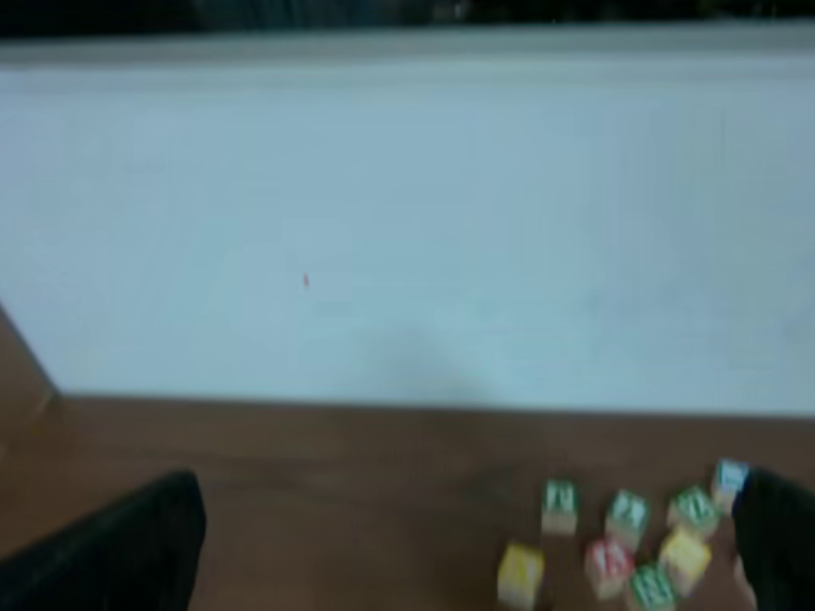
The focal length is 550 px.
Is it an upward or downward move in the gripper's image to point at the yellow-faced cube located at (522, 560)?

Down.

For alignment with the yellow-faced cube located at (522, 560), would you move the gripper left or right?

Right.

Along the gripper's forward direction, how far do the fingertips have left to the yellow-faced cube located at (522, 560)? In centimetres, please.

Approx. 23.9 centimetres.

